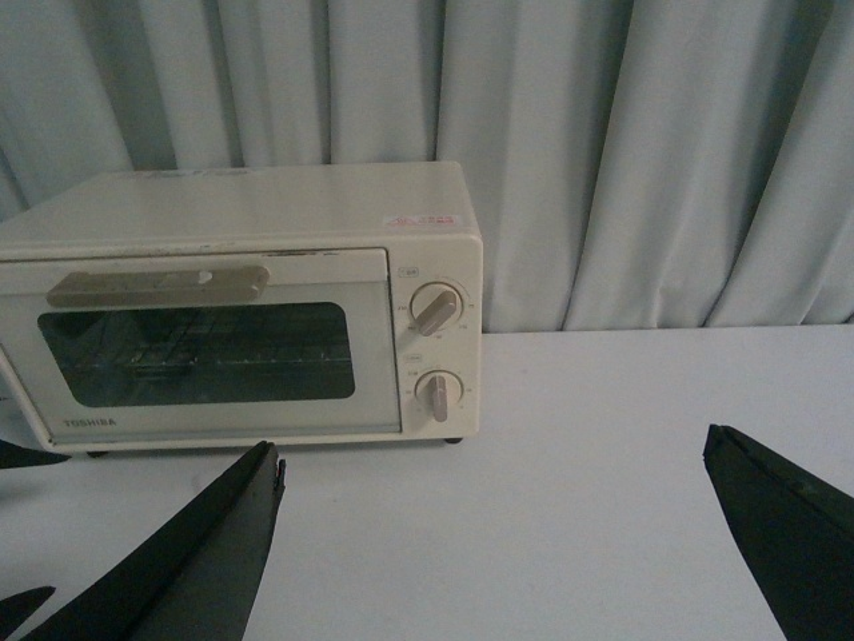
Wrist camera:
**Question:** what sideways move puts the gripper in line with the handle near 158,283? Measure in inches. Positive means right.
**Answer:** -7.1

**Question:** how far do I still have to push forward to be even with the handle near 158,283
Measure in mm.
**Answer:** 231

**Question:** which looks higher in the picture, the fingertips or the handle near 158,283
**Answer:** the handle near 158,283

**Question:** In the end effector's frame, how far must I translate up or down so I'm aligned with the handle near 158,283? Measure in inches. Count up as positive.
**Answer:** -3.0

